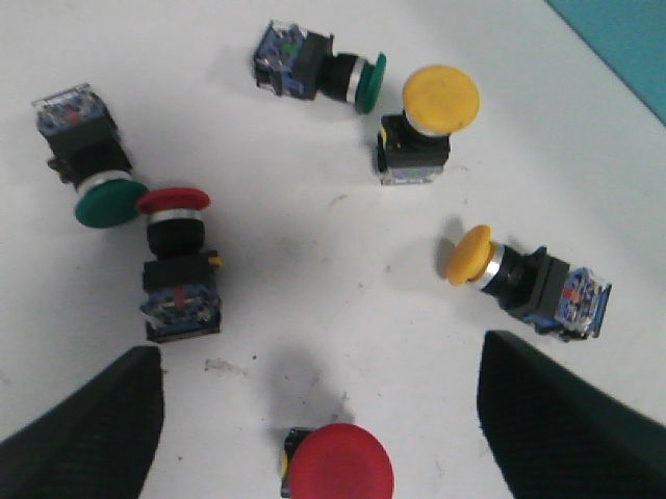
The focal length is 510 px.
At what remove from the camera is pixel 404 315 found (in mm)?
293

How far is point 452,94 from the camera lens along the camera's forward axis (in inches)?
10.04

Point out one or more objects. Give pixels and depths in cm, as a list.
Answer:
- upright red button [338,467]: 19.3 cm
- green-capped switch [104,198]: 25.5 cm

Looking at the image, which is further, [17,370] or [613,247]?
[613,247]

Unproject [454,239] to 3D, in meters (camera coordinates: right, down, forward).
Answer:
(0.073, 0.008, 0.310)

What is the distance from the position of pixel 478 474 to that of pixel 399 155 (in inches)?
6.88

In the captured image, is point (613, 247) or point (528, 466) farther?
point (613, 247)

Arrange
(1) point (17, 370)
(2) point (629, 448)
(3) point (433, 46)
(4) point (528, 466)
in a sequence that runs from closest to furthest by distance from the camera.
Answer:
(2) point (629, 448) → (4) point (528, 466) → (1) point (17, 370) → (3) point (433, 46)

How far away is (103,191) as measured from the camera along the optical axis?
25.2 centimetres

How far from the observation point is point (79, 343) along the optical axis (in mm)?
257

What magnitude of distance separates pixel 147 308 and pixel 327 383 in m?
0.102

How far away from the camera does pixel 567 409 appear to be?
0.253 ft

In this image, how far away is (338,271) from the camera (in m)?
0.297

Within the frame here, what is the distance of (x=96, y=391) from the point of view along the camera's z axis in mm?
84

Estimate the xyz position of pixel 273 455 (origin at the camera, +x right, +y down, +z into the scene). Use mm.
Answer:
(-30, 113, 253)

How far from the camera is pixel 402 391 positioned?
280mm

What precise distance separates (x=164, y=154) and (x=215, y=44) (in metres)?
0.082

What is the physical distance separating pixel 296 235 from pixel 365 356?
0.260 feet
